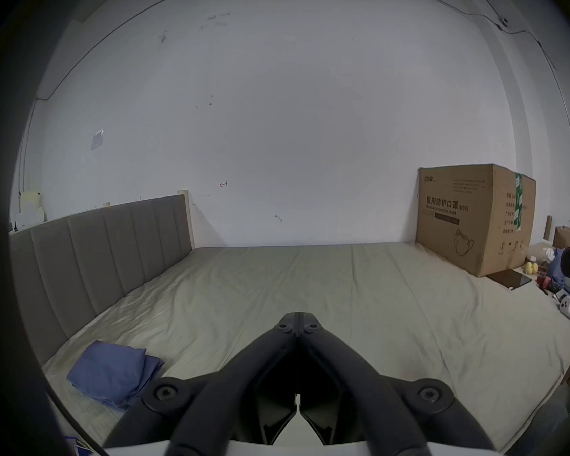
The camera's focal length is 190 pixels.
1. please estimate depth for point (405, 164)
about 101.6 cm
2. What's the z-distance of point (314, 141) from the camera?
about 103.9 cm
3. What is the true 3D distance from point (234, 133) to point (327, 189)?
about 66.0 cm
